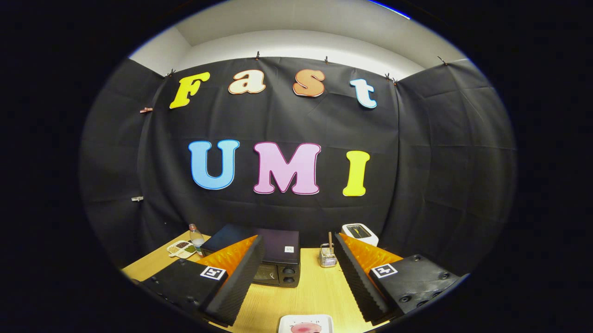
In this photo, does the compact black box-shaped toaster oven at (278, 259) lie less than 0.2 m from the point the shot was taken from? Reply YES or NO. NO
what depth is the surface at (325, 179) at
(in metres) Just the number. 0.85
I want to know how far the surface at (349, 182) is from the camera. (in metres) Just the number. 0.87
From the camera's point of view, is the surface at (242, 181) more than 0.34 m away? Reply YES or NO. YES
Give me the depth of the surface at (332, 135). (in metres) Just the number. 0.87
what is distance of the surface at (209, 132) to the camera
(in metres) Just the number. 0.78
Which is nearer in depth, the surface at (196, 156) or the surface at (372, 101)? surface at (196, 156)
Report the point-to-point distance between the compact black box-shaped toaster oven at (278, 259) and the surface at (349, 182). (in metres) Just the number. 0.65
